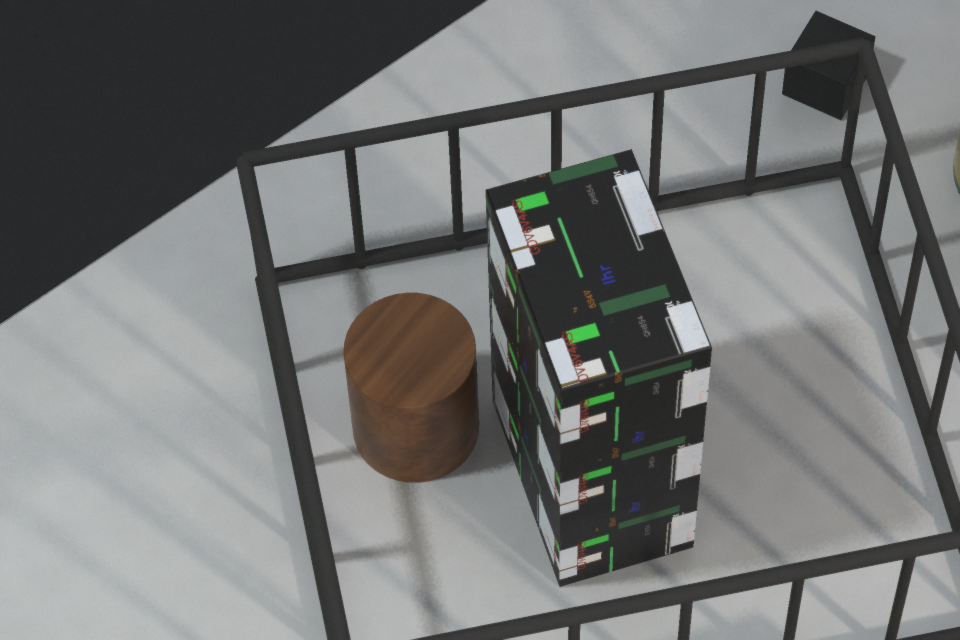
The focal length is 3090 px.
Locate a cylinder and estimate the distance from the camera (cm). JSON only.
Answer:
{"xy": [412, 386], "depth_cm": 133.5}

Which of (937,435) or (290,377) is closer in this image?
(290,377)

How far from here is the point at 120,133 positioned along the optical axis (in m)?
1.687

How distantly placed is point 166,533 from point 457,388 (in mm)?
154

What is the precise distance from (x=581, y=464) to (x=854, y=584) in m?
0.167

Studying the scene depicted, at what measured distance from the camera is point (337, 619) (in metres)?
1.239

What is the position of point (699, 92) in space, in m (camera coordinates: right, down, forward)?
(0.106, -0.110, 1.494)

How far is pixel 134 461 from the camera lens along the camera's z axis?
140.0 cm

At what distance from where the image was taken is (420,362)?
1.341 m

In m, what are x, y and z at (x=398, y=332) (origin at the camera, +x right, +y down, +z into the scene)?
(-0.036, 0.005, 1.348)

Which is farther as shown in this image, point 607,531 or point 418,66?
point 418,66

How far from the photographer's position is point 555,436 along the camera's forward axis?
1.253 m

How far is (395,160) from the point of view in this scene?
1.478 m

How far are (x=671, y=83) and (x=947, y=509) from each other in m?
0.226

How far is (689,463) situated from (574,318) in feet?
0.361

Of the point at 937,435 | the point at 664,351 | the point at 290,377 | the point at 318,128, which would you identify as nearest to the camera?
the point at 664,351

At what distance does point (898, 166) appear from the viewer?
4.405 ft

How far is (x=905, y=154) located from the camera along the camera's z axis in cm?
134.4
